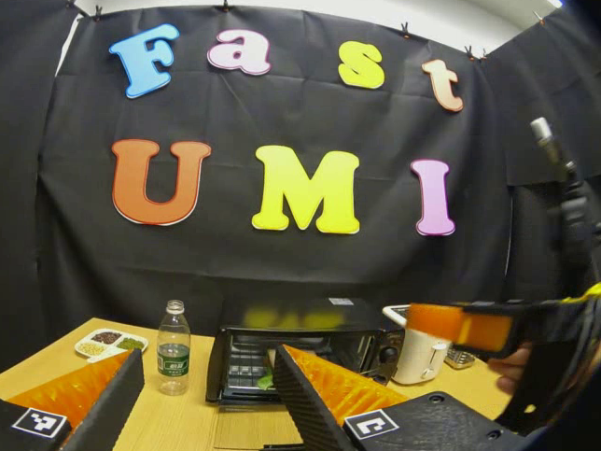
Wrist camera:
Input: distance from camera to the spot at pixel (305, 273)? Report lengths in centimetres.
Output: 87.8 cm
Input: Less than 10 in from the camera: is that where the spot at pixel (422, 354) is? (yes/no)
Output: no
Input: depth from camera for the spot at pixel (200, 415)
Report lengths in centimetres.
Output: 38.9 cm
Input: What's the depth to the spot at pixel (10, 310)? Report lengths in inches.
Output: 20.4 in
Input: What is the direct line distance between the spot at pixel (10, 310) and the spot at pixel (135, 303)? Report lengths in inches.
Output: 16.1 in
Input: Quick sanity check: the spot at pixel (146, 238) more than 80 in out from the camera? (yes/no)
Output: no
